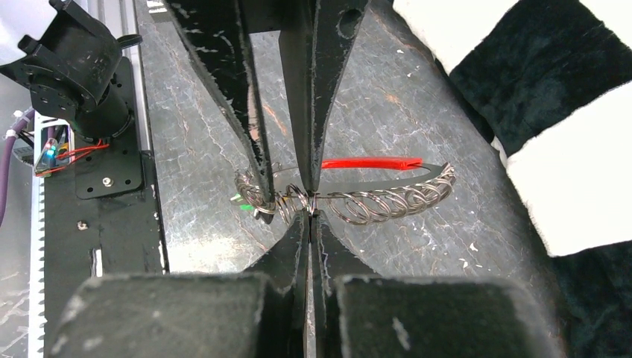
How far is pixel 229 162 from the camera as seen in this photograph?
15.78 inches

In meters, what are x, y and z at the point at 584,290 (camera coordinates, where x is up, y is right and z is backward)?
(-0.108, 0.264, -0.312)

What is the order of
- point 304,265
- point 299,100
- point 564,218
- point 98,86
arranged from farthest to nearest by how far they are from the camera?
point 564,218
point 98,86
point 299,100
point 304,265

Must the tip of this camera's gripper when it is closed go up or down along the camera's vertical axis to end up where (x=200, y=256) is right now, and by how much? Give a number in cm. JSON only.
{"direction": "down", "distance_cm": 6.8}

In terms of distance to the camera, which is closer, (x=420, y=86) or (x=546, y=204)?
(x=546, y=204)

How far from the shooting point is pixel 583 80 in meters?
0.331

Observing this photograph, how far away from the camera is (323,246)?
9.8 centimetres

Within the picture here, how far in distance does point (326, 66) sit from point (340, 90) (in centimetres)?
36.8

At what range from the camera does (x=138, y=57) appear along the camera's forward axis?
44.6cm

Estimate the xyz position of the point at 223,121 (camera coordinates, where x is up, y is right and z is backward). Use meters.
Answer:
(0.077, -0.120, -0.423)

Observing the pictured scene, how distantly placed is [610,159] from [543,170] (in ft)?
0.185

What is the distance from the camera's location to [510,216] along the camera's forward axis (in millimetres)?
418

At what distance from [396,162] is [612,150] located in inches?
10.49

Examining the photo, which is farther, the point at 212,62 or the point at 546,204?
the point at 546,204

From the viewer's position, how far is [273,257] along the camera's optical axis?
9.1 cm

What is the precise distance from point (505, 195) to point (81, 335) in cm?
48.7

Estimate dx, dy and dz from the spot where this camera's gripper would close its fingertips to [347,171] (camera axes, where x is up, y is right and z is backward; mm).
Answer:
(27, 44, -265)

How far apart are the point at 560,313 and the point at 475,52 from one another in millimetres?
332

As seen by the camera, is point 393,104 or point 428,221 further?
point 393,104

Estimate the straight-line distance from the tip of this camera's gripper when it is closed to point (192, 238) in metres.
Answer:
0.255

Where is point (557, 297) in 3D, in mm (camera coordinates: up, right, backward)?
(-141, 292, -383)

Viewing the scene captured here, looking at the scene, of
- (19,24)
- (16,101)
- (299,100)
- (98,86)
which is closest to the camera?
(299,100)

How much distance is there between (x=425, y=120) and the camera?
18.18 inches

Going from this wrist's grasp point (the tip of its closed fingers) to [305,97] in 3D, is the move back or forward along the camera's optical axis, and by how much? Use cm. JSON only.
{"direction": "back", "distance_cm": 3.0}

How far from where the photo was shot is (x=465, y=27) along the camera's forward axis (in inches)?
16.15

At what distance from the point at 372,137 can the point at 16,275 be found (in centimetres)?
42.7

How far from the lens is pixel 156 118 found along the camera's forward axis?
0.413 m
